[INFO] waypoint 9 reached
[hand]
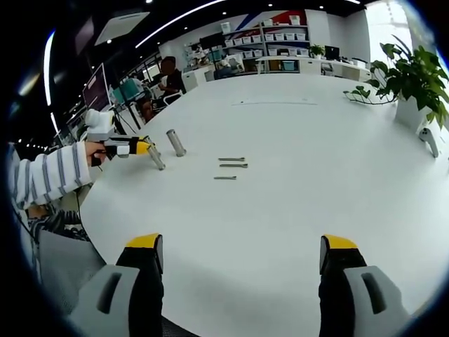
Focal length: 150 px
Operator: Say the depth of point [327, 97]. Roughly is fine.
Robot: 16 inches
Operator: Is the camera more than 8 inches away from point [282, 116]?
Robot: Yes
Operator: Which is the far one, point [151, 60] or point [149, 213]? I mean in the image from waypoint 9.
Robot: Point [151, 60]
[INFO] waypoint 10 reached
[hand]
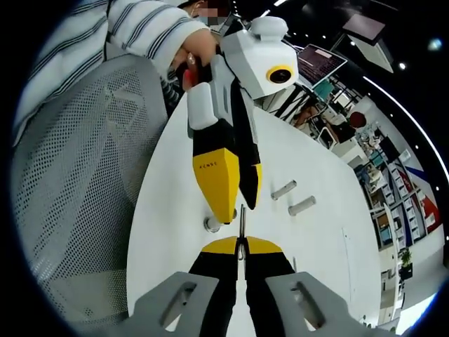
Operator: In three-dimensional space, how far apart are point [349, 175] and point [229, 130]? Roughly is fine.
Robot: 38 inches
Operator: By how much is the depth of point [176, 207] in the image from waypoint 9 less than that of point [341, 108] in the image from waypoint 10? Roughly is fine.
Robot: 150 inches
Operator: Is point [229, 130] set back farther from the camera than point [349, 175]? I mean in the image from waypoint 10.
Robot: No
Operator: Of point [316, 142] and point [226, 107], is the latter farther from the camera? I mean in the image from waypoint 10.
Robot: No
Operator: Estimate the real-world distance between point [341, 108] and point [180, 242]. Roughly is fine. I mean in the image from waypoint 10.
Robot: 240 inches
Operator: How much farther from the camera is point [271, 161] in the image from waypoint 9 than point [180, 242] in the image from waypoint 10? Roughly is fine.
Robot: 3 inches
